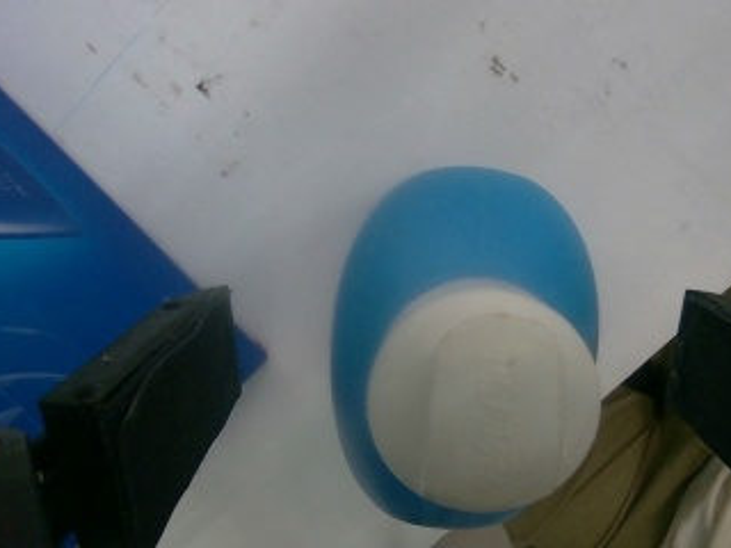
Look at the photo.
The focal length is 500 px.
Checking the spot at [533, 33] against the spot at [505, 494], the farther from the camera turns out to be the spot at [533, 33].
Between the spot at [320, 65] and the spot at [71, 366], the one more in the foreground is the spot at [71, 366].
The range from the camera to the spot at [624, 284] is 9.7 inches.
